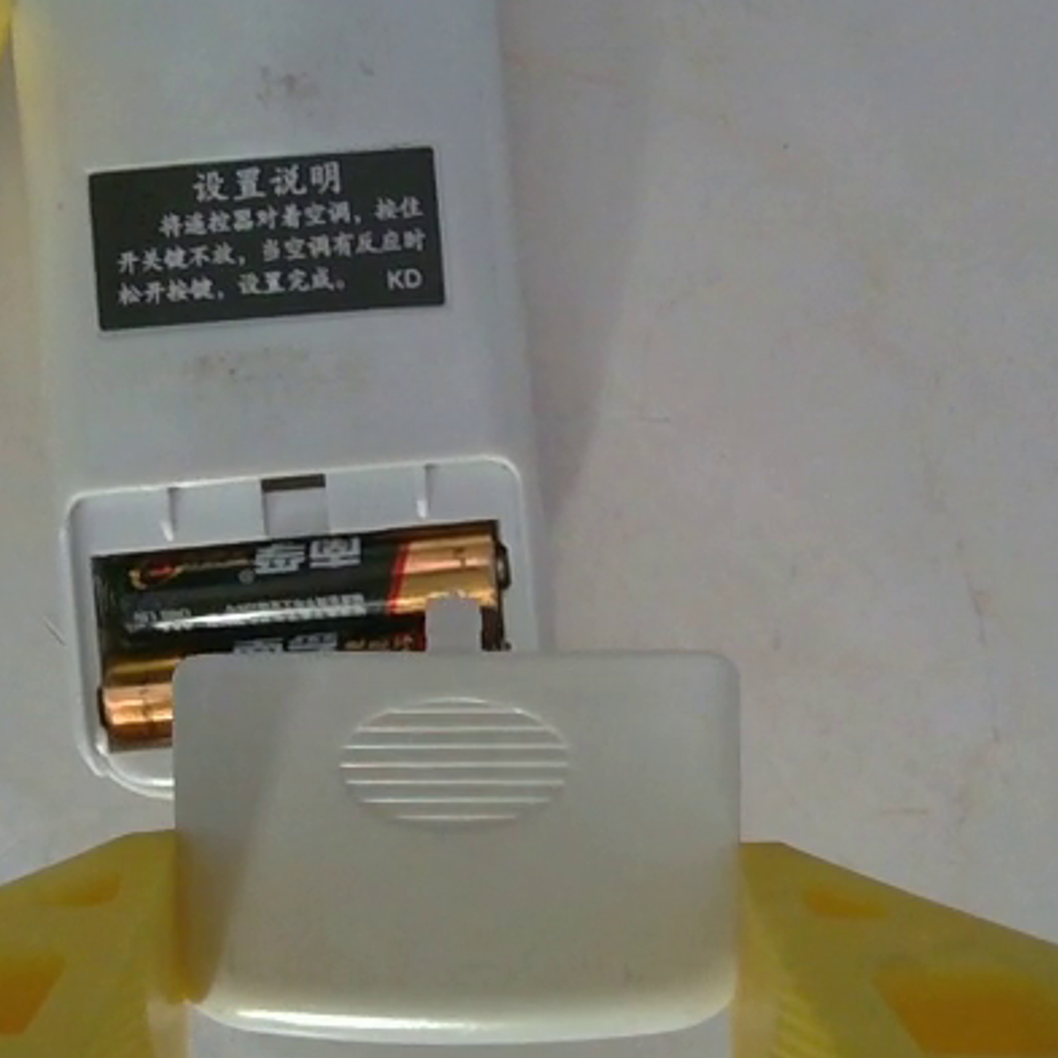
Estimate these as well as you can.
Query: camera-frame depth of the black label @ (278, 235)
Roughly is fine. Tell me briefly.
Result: The depth of the black label @ (278, 235) is 112 millimetres.
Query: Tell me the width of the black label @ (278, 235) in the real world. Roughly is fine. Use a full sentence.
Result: The real width of the black label @ (278, 235) is roughly 16 millimetres.
